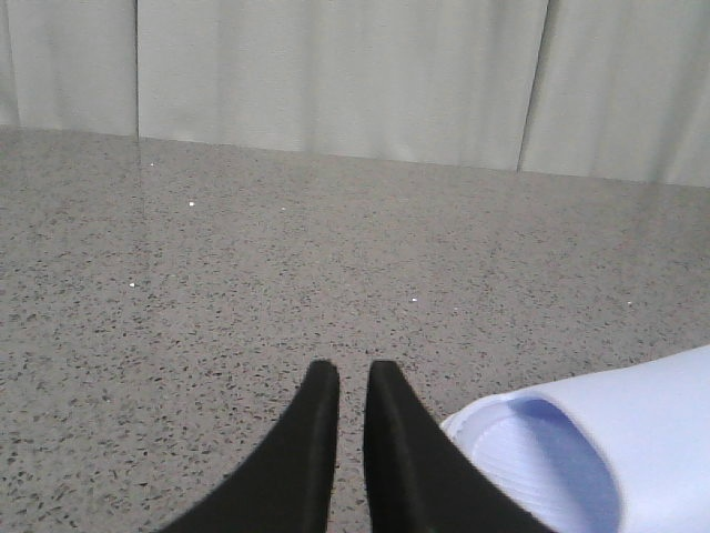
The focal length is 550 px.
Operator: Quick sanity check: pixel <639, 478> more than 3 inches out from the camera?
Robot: Yes
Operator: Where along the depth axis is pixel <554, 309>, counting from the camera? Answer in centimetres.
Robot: 34.6 centimetres, roughly.
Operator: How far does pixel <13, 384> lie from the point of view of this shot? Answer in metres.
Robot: Its depth is about 0.229 metres.
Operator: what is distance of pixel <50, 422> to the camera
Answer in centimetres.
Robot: It's 21.2 centimetres away.
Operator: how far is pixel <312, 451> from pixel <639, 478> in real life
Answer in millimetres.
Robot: 126 millimetres
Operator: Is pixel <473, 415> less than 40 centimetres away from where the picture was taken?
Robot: Yes
